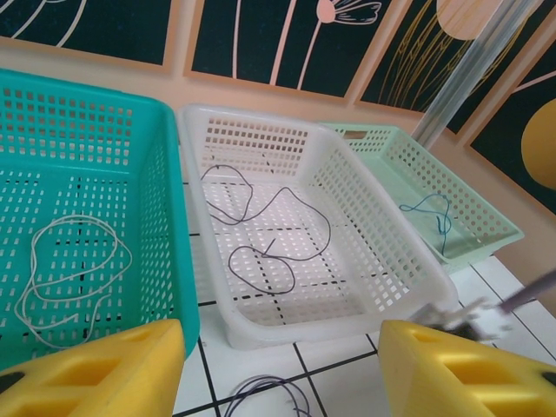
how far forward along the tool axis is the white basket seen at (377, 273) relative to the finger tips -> around 12.0 inches
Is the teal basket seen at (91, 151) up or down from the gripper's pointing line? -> down
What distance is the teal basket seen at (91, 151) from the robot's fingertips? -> around 17.3 inches
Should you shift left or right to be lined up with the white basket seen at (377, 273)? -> right
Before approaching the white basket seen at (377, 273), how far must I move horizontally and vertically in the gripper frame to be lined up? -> right 5.2 inches / down 8.1 inches
